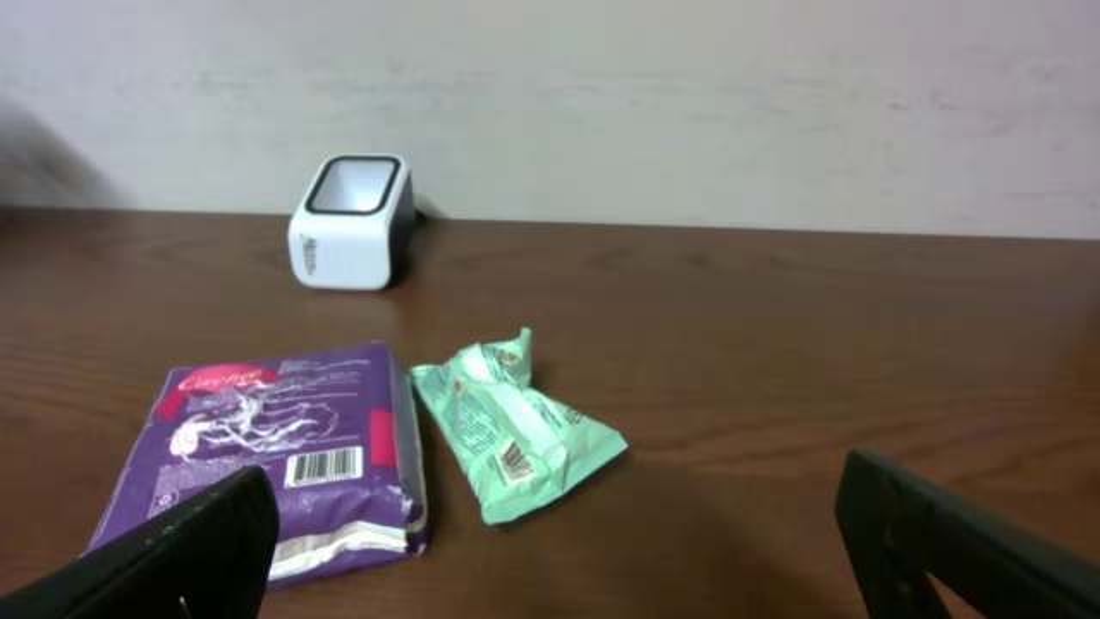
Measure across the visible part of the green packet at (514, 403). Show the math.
Actual size ≈ 9.5 cm
Endpoints: (484, 345), (562, 494)
Size in pixels = √((562 − 484)² + (494 − 345)²) = 168 px
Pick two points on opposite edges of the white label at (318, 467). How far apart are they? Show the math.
Actual size ≈ 3.2 cm
Endpoints: (287, 472), (362, 461)
Size in pixels = √((362 − 287)² + (472 − 461)²) = 76 px
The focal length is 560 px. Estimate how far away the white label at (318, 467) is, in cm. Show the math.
Distance = focal length × actual size ÷ size in pixels = 560 × 3.2 ÷ 76 = 23.6 cm
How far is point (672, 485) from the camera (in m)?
0.303
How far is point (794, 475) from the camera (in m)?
0.308
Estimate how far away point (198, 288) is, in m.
0.493
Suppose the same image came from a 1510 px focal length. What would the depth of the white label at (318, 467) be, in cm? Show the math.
Distance = focal length × actual size ÷ size in pixels = 1510 × 3.2 ÷ 76 = 63.6 cm
